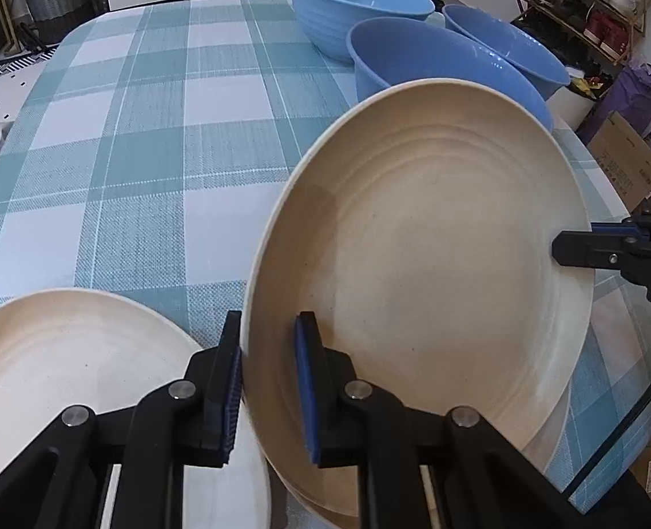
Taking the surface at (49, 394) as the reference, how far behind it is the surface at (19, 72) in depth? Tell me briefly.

By about 109.2 centimetres.

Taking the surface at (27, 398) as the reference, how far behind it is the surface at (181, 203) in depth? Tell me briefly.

By about 12.1 centimetres.

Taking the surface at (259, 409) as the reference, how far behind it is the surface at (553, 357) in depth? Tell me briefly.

By about 5.9 centimetres.

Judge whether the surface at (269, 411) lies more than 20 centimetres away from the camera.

no

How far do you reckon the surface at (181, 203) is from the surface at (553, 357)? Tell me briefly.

Close to 31.7 centimetres.

